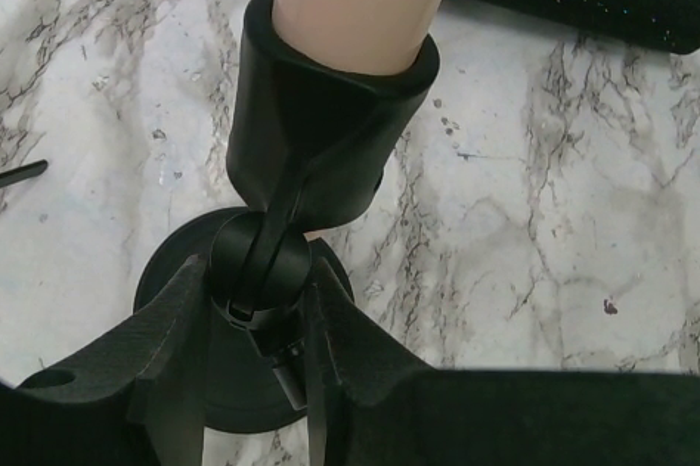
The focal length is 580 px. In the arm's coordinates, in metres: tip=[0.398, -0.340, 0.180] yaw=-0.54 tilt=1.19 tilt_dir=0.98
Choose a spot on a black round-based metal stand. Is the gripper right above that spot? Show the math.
Black round-based metal stand: at (245, 403)
Where the gripper would land: (259, 270)
Gap right in the image ≈ 0.006 m (as if seen from straight overhead; perspective puts the point's pixel left of the landing spot)
Gap up in the image ≈ -0.037 m
Image right, in the arm's axes = (cos(yaw), sin(yaw)) = (cos(-0.54), sin(-0.54)) = (0.858, -0.514)
Image up, in the arm's axes = (-sin(yaw), cos(yaw)) = (0.514, 0.858)
Move = gap right × image right + gap up × image up = 0.006 × (0.858, -0.514) + (-0.037) × (0.514, 0.858) = (-0.014, -0.035) m
New position = tip + move = (0.398, -0.340) + (-0.014, -0.035) = (0.384, -0.375) m
Length of the move = √((-0.014)² + (-0.035)²) = 0.038 m
Lined up (within 0.02 m)? 0.038 ≥ 0.02, so no
